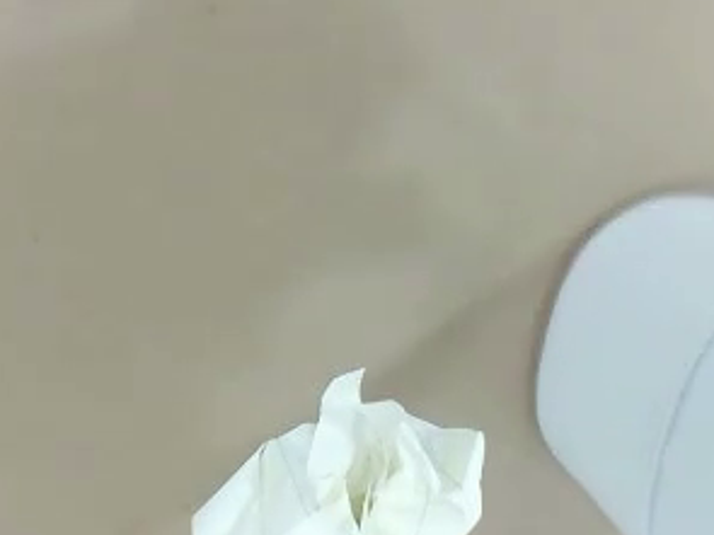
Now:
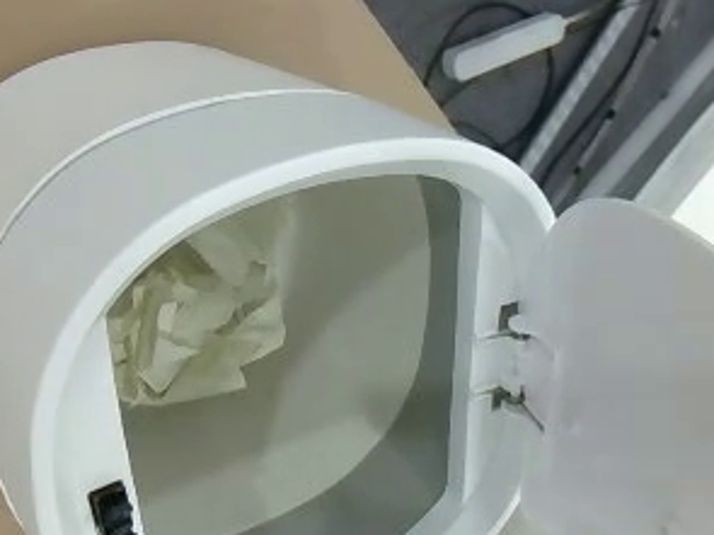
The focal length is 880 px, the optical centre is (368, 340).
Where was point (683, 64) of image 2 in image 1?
out of view
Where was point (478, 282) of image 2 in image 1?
out of view
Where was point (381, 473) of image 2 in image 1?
out of view
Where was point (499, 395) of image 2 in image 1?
out of view
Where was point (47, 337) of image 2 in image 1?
out of view
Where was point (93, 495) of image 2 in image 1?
out of view
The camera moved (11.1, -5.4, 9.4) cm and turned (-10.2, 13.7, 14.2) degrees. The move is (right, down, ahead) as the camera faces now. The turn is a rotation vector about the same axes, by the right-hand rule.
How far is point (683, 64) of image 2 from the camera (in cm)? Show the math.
Match in image 1: out of view, so can't triangulate
Depth ≈ 184.8 cm
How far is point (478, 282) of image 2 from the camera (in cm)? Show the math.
Match in image 1: out of view, so can't triangulate
Depth ≈ 20.7 cm
